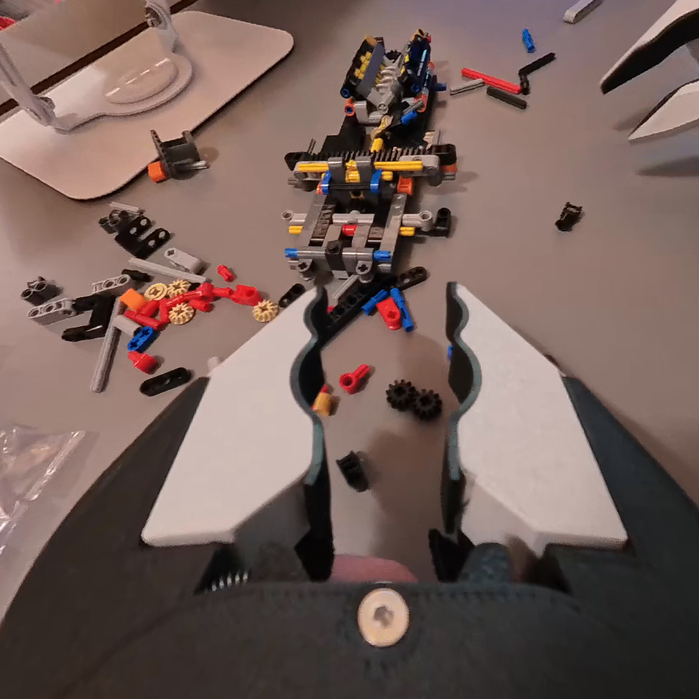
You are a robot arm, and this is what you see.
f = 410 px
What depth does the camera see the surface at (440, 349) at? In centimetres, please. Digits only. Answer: 18.9
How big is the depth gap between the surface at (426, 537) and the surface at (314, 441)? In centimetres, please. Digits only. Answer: 7.6
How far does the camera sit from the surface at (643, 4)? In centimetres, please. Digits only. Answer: 28.2
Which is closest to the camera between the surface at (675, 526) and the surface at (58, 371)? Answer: surface at (675, 526)
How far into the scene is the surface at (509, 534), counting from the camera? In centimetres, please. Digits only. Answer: 6.3
